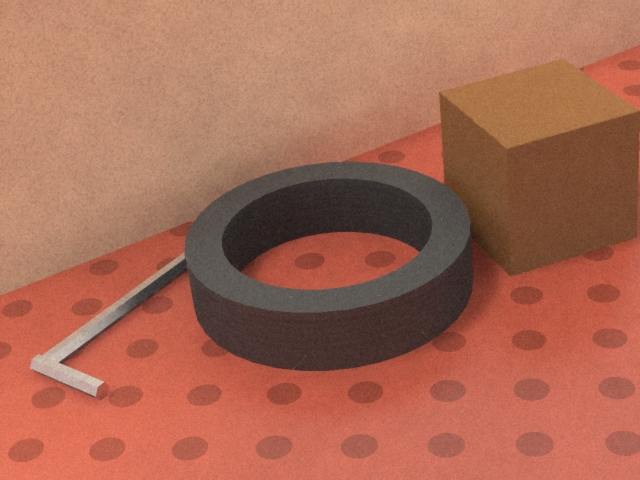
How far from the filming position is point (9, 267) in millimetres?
515

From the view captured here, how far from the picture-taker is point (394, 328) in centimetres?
45.4

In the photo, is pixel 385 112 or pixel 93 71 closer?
pixel 93 71

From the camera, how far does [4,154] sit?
1.624ft

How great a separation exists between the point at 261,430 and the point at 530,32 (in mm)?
261

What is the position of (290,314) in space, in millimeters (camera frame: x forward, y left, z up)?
(447, 10, -24)

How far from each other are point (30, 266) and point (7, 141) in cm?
5.3

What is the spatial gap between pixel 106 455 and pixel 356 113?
0.680ft

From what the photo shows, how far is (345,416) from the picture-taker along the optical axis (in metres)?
0.436

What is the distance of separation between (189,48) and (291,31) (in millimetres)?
46

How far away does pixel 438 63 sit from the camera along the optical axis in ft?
1.935

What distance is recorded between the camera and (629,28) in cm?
64.5

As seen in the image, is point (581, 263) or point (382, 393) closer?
point (382, 393)

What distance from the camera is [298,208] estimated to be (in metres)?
0.525

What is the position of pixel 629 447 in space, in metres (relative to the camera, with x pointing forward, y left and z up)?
(0.410, -0.093, -0.063)

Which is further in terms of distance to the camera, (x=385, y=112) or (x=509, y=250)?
(x=385, y=112)

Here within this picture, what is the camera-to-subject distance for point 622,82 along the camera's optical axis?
2.037 ft
